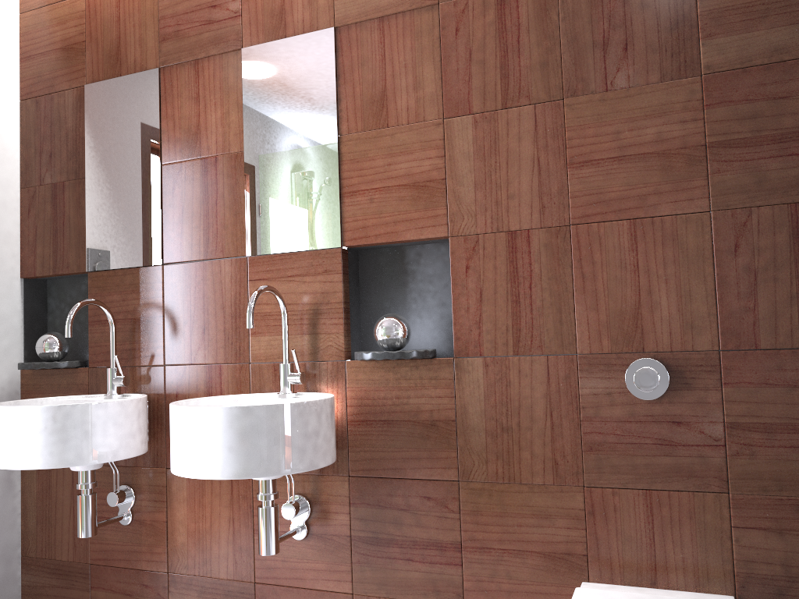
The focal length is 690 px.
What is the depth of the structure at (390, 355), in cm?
187.2
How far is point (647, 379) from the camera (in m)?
1.586
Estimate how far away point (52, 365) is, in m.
2.335
